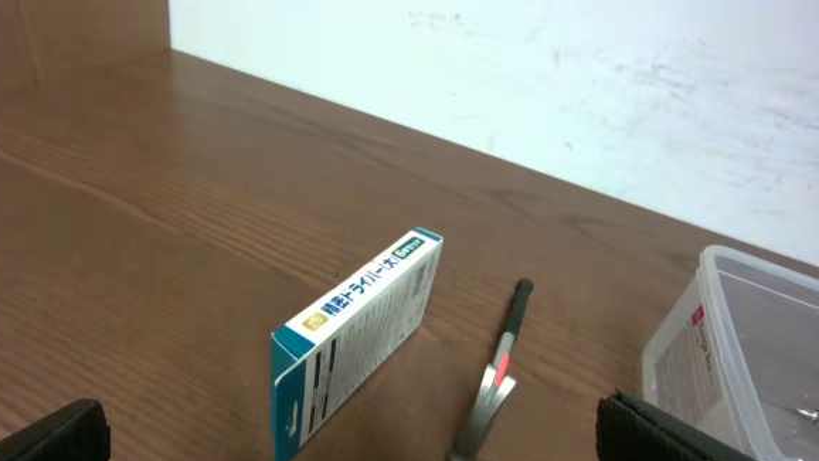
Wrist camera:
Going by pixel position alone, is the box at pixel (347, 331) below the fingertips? No.
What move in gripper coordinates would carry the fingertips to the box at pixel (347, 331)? Left by 0.4 in, down by 2.4 in, forward by 4.7 in.
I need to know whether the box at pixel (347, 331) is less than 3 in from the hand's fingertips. No.
